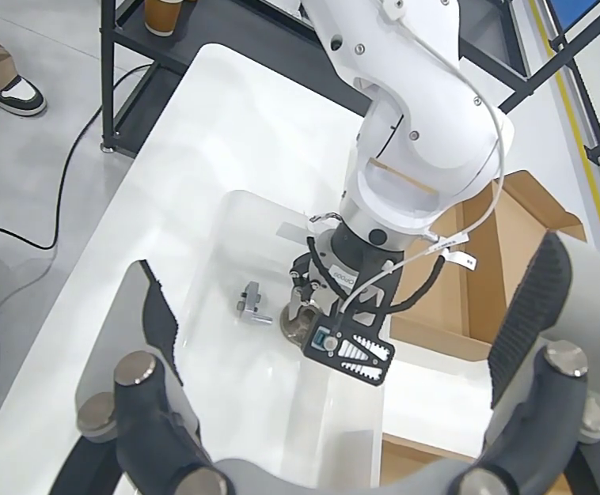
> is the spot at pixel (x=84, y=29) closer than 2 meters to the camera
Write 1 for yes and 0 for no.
1
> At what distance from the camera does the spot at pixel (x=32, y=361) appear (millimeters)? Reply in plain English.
The range from the camera to the spot at pixel (x=32, y=361) is 353 millimeters.
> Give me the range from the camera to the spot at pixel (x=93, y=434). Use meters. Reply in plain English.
The distance between the lens and the spot at pixel (x=93, y=434) is 0.083 meters.
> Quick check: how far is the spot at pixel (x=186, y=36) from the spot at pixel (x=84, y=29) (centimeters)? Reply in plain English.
The straight-line distance between the spot at pixel (x=186, y=36) and the spot at pixel (x=84, y=29) is 62.9 centimeters.
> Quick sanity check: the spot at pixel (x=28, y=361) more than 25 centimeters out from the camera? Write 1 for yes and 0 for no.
1
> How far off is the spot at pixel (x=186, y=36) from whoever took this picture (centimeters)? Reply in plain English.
The spot at pixel (x=186, y=36) appears at a camera distance of 70.6 centimeters.
